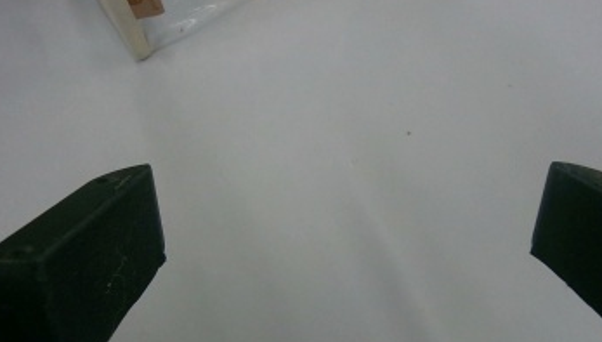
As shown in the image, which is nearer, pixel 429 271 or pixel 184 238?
pixel 429 271

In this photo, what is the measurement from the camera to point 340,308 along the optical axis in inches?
7.30

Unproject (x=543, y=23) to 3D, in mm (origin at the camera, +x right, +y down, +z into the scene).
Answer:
(149, -90, 225)

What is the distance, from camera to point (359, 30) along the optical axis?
0.240m

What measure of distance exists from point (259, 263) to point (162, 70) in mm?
141

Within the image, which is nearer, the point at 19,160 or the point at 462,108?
the point at 462,108

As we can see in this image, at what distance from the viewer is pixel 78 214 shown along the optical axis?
0.213ft

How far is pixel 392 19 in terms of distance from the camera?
24.0cm

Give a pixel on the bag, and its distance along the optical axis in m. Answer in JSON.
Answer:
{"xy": [139, 16], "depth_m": 0.230}

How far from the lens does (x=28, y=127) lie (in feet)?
0.809

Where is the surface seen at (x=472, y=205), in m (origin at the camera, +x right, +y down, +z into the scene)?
(0.091, 0.018, 0.194)

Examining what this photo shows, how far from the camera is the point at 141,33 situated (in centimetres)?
23.6

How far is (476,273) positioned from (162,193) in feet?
0.575

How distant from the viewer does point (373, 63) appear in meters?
0.231

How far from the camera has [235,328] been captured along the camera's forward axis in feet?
0.618

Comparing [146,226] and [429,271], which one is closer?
[146,226]

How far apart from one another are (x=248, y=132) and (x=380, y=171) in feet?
0.263

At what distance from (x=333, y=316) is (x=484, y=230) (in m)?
0.089
